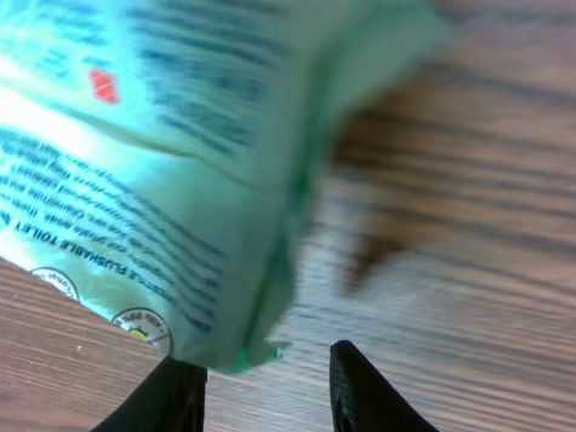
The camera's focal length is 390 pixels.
gripper tip distance to the teal packet @ (x=116, y=126) (centimeters) = 6.4
